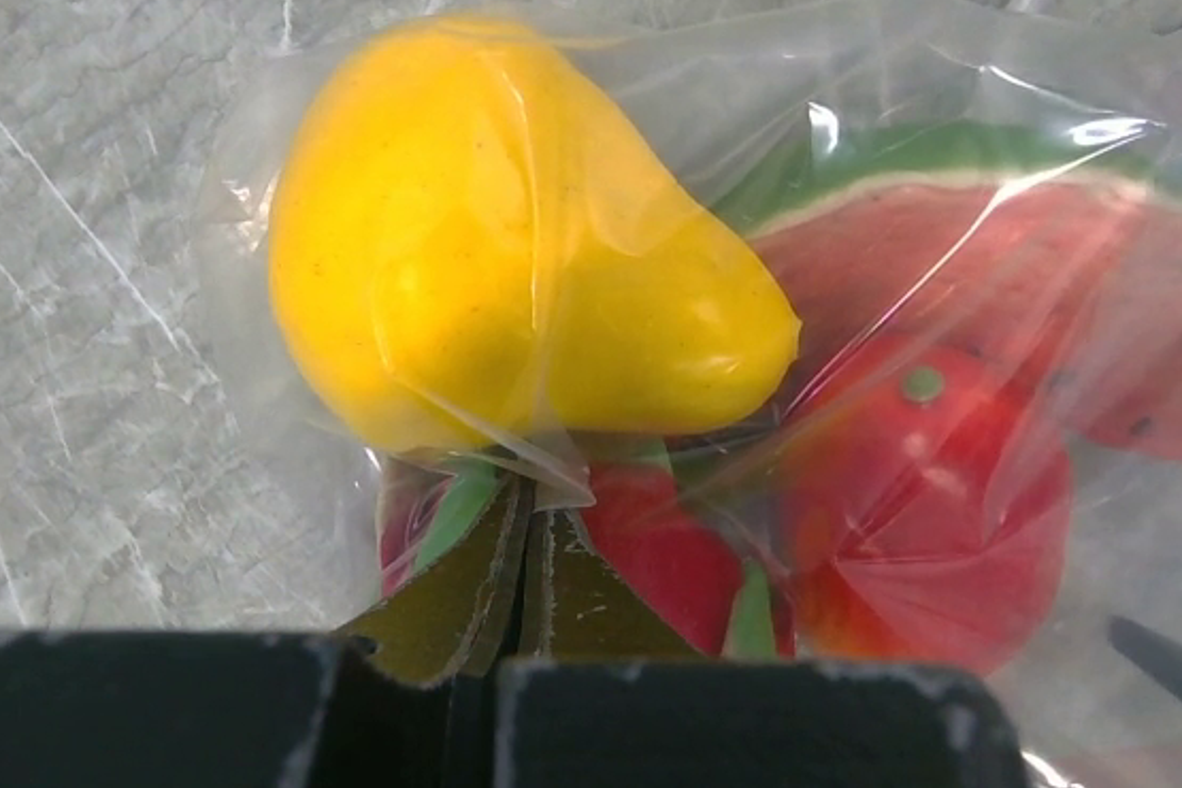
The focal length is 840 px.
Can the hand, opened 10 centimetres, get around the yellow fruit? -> Yes
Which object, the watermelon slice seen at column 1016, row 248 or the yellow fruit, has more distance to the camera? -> The watermelon slice
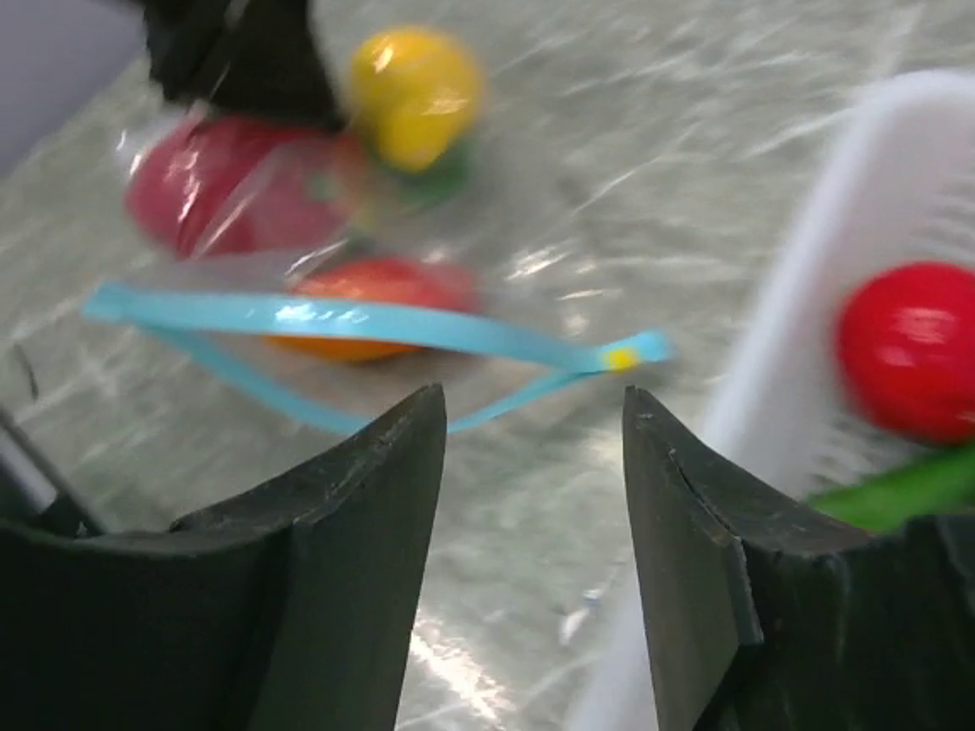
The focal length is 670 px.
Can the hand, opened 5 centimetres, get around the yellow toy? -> No
